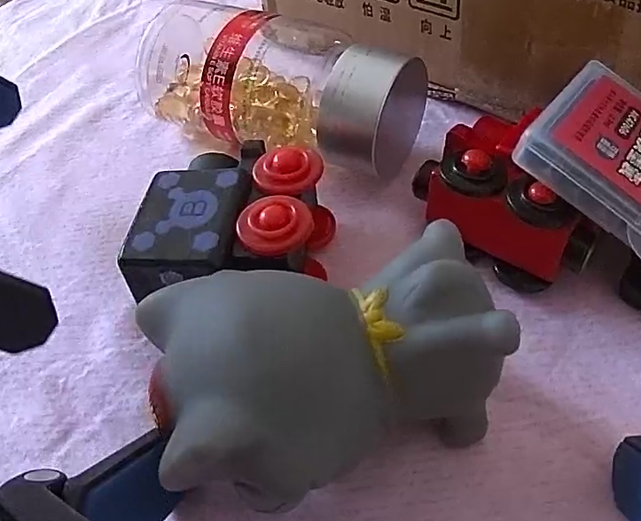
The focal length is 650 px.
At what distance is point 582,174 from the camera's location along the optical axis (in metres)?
0.151

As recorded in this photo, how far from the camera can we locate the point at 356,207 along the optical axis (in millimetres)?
206

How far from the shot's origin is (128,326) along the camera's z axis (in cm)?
18.3

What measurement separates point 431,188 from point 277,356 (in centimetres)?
7.9

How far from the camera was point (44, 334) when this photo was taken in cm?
14.2

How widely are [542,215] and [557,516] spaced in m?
0.075

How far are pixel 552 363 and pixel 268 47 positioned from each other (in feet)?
0.406

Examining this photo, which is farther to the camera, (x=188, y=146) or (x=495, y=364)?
(x=188, y=146)

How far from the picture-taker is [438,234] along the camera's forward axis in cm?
14.1

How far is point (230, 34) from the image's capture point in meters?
0.200

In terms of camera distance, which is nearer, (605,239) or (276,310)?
(276,310)

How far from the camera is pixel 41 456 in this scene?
157 millimetres

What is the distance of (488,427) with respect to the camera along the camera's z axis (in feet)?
0.488

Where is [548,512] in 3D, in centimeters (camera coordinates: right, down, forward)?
(5.1, 5.8, 13.7)

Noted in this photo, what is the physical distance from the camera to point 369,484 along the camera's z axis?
146 mm

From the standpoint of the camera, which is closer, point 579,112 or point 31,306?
point 31,306

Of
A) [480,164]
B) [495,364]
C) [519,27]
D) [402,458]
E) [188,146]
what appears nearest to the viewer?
[495,364]

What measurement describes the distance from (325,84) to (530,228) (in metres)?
0.072

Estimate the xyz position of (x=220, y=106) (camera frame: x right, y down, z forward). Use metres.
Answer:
(-0.032, -0.048, 0.203)

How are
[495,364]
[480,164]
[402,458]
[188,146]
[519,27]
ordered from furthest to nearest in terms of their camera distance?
1. [188,146]
2. [519,27]
3. [480,164]
4. [402,458]
5. [495,364]

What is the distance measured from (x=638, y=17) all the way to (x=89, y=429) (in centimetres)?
19.0

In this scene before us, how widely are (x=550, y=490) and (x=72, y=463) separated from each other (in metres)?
0.118

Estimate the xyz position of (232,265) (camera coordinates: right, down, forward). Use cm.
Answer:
(-2.2, 0.1, 16.4)
